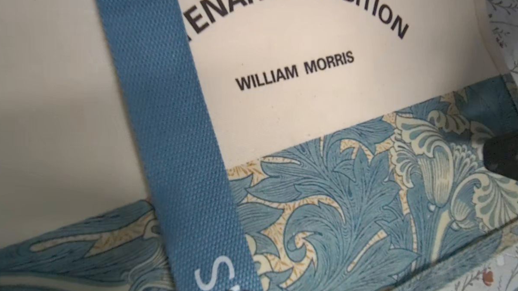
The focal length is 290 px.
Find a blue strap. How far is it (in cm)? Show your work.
Position in the image: (142, 42)
Edges: (139, 154), (213, 132)
Size in pixels = √((213 - 139)² + (154 - 132)²) = 77 px
True size ≈ 3.9 cm
Depth = focal length × true size / size in pixels = 290 × 3.9 / 77 = 14.7 cm
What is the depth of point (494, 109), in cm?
23.4
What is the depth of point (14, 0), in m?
0.131
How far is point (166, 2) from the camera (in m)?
0.149
